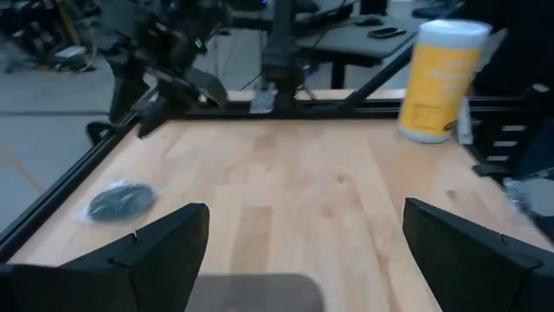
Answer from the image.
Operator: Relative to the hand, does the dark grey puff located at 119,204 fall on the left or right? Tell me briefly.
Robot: Left, as far as I can tell.
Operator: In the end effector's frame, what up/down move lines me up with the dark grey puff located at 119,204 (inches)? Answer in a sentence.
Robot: Move 6.3 inches down.
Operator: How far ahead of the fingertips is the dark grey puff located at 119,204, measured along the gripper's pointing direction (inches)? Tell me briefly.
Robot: Something like 11.3 inches.
